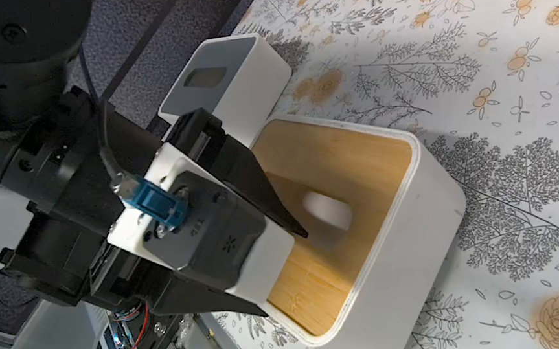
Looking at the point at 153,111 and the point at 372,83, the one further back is the point at 153,111.
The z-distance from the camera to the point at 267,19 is 67.8 centimeters.
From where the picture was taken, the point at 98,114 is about 22.0 centimeters away.
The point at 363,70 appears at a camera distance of 43.4 centimeters.
